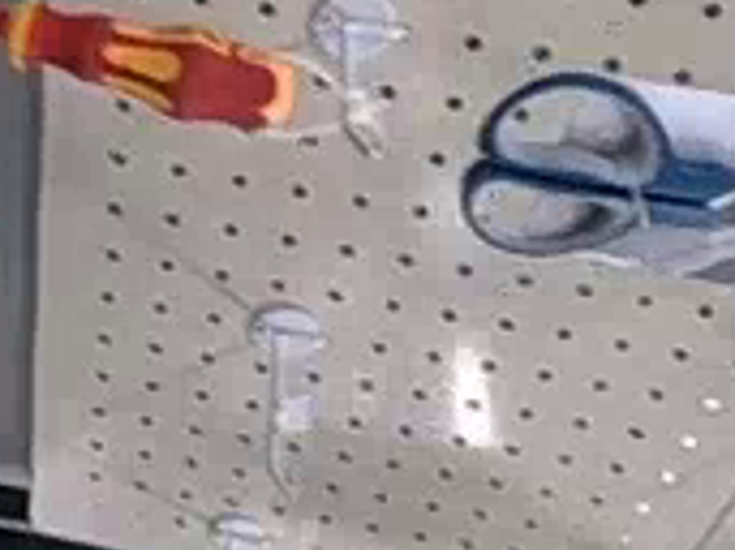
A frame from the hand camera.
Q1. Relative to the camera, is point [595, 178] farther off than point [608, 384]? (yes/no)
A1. No

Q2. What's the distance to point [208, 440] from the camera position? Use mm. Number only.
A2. 549

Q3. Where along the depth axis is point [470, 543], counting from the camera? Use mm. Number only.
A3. 604

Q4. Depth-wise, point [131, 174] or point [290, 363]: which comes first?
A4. point [131, 174]

